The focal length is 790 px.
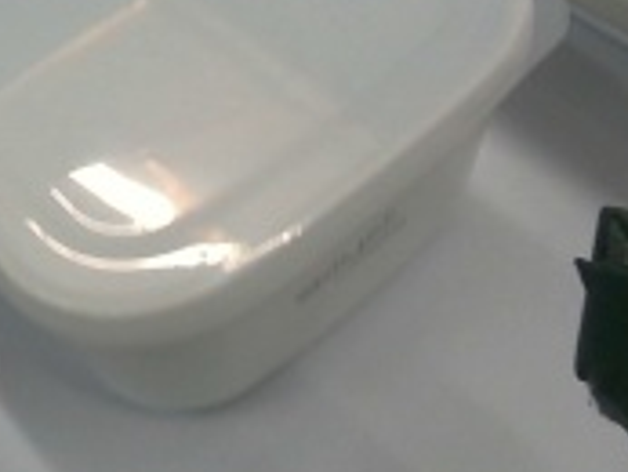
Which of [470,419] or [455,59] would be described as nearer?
[455,59]

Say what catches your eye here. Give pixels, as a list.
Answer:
- container (194, 99)

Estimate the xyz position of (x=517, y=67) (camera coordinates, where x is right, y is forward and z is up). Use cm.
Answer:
(3.5, 14.3, 3.0)

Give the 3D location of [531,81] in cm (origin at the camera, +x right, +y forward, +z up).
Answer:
(5.7, 21.8, 4.1)

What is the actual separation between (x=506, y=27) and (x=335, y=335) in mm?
78

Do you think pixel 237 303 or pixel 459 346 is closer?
pixel 237 303

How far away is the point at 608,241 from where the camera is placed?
9.7cm

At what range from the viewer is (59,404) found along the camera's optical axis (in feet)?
0.578

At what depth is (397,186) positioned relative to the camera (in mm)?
132

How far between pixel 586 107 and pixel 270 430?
0.382ft

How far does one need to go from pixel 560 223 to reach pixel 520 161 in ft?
0.063

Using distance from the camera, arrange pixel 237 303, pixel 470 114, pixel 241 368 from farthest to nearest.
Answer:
pixel 241 368
pixel 470 114
pixel 237 303

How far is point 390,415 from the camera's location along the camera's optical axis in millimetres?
175

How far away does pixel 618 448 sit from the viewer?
17.1 cm

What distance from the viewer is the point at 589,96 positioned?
0.214 m

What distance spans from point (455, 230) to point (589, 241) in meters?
0.031

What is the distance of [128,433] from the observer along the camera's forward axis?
0.568 ft

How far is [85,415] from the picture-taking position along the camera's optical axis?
17.5 centimetres
